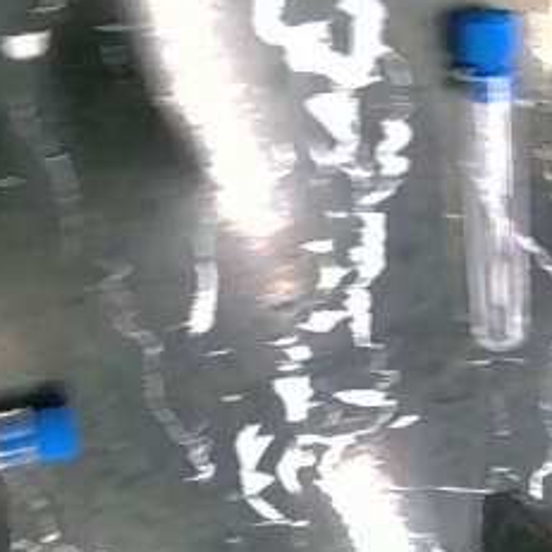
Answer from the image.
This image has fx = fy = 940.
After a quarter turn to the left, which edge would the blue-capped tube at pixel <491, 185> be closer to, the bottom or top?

top

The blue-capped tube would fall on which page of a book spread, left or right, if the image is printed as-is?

right

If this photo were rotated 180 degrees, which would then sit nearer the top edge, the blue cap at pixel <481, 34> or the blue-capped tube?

the blue-capped tube

